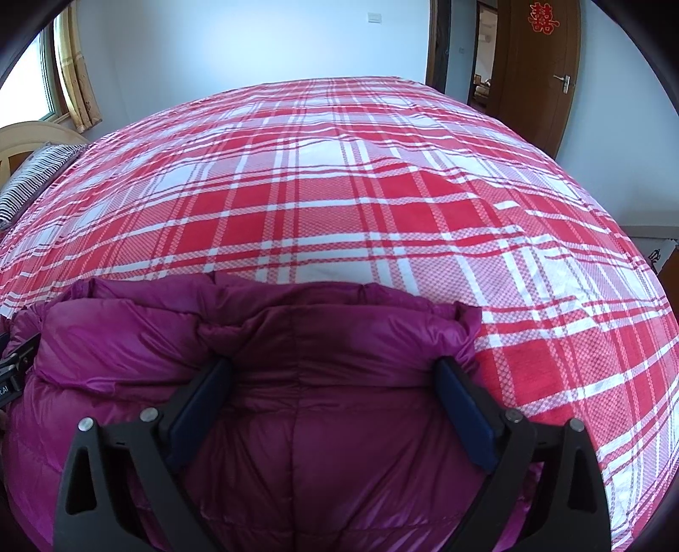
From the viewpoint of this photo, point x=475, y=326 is 105 mm away.
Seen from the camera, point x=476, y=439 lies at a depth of 65 mm.
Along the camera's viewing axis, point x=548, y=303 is 115 mm out.
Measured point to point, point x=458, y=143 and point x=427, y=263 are 238 mm apart.
